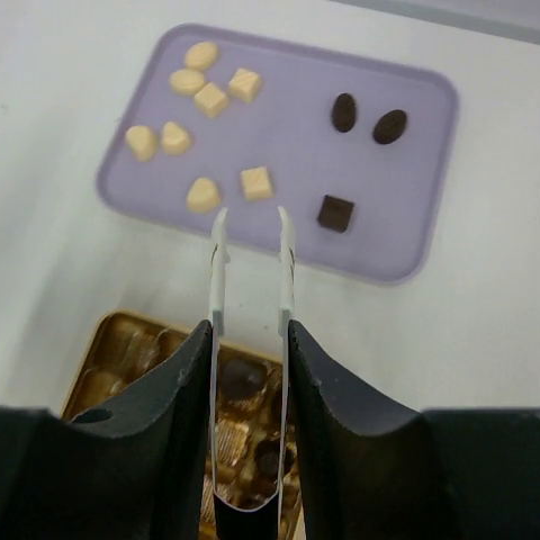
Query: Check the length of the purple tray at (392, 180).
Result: Around 314 mm
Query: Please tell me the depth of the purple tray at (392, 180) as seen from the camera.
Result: Around 402 mm
